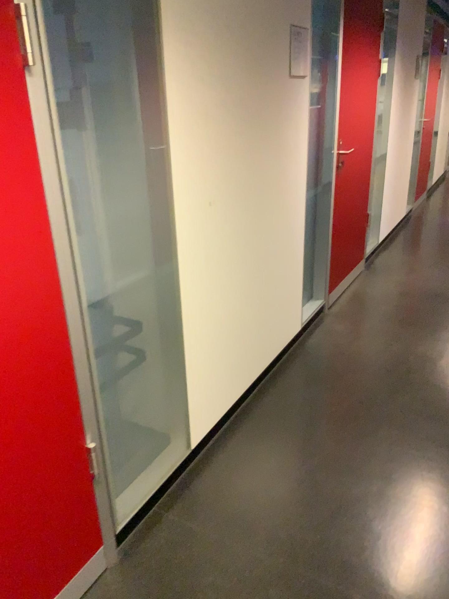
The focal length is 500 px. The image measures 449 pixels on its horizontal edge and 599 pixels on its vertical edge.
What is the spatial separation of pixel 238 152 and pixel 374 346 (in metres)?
1.57

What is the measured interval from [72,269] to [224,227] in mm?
823

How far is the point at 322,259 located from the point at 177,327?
1.62 metres

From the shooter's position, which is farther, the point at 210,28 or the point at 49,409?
the point at 210,28

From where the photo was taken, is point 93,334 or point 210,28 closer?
point 93,334

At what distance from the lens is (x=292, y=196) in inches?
102

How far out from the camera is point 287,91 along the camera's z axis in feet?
7.61

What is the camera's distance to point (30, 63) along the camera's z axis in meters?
1.11

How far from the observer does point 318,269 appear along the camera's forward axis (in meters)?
3.17

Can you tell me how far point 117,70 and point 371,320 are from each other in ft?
8.12

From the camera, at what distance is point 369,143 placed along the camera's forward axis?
385cm

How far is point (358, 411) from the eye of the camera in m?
2.39

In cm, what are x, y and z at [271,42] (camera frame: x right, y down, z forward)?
(20, -104, 208)

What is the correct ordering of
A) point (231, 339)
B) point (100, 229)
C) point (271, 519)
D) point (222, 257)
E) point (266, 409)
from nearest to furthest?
point (100, 229)
point (271, 519)
point (222, 257)
point (231, 339)
point (266, 409)

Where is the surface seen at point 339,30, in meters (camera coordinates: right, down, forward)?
(0.66, -1.50, 2.85)

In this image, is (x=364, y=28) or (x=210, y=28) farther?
(x=364, y=28)

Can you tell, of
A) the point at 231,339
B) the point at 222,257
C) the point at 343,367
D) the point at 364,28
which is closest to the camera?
the point at 222,257

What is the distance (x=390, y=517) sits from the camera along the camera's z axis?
1795 mm

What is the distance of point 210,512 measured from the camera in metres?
1.85

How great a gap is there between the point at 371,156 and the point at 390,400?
7.40 ft

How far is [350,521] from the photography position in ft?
5.85

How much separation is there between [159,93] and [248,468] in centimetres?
146

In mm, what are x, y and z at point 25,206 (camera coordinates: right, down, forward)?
(-454, -200, 1148)
